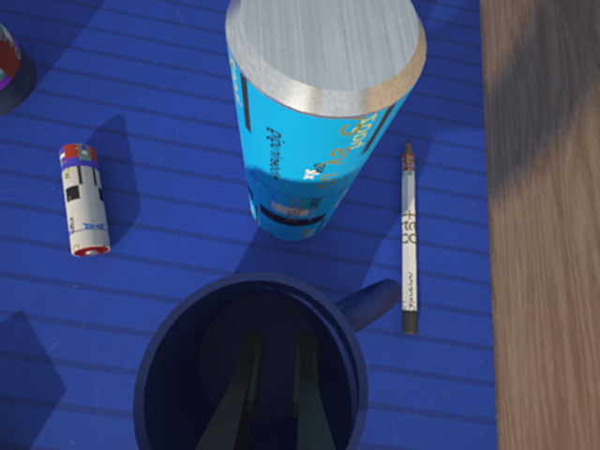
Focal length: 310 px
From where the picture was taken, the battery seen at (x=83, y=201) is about 173mm away.
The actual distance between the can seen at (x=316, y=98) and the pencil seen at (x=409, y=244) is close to 147mm.
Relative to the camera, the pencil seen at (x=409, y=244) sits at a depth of 196mm.
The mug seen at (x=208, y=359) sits 169mm from the camera.
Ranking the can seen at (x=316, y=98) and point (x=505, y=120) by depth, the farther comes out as point (x=505, y=120).
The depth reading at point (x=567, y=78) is 474mm.
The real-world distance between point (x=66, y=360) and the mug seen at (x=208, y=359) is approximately 76mm.
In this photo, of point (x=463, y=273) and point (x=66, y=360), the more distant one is point (x=463, y=273).
